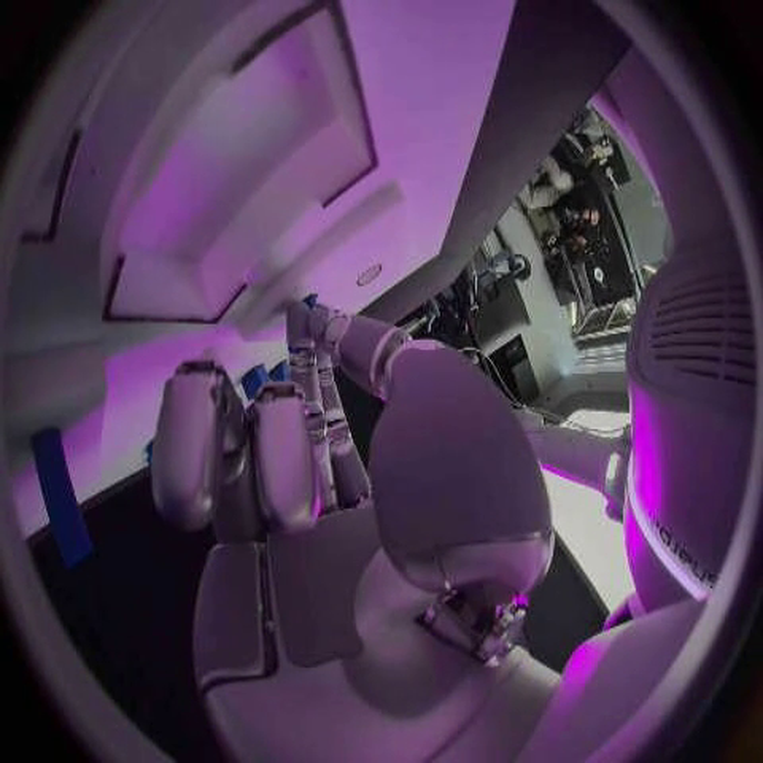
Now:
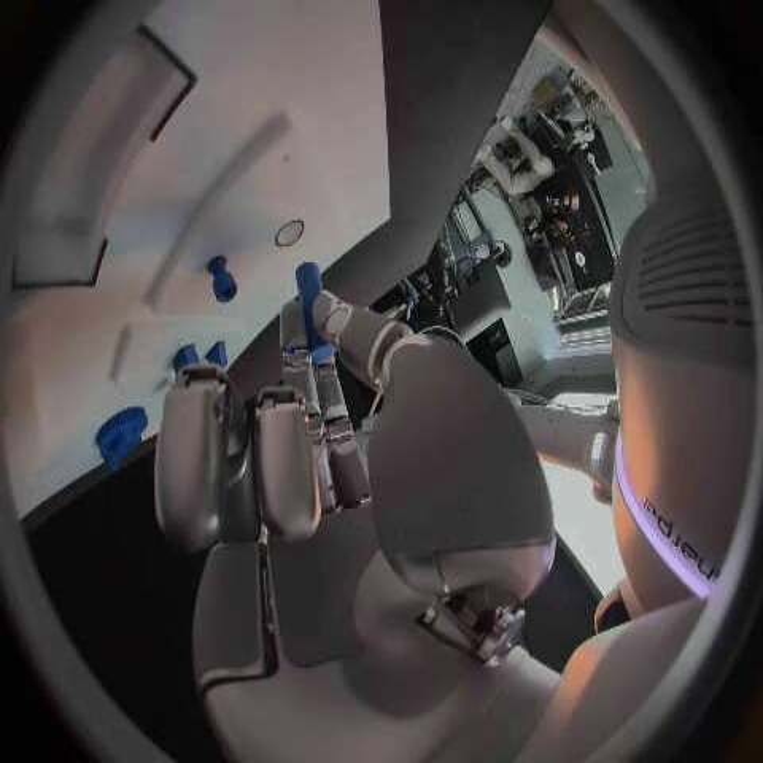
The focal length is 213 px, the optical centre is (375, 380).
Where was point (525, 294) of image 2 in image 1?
[543, 309]
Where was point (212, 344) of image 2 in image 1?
[276, 364]
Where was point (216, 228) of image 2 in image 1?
[321, 272]
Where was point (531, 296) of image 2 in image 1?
[549, 311]
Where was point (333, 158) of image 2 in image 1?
[418, 216]
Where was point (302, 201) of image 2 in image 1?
[386, 249]
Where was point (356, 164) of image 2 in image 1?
[432, 219]
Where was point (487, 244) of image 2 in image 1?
[507, 259]
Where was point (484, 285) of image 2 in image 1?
[503, 300]
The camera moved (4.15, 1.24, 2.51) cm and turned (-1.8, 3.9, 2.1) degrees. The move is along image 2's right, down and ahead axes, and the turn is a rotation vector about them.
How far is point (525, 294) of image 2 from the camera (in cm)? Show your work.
Match in image 1: (543, 309)
Lens distortion: too large to triangulate
Estimated depth ≈ 255.8 cm
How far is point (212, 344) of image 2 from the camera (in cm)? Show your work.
Match in image 1: (276, 364)
Lens distortion: too large to triangulate
Estimated depth ≈ 16.6 cm
